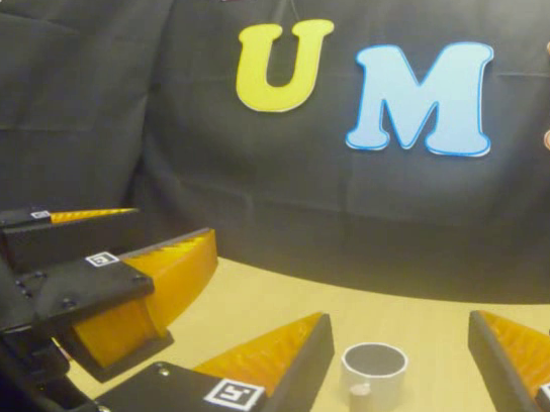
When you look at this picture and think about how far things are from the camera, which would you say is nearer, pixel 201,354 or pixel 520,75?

pixel 201,354

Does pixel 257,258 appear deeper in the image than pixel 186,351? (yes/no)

Yes

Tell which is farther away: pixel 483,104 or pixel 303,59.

pixel 303,59

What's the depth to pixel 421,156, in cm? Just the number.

70.7

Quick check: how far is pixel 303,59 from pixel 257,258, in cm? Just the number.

69.4

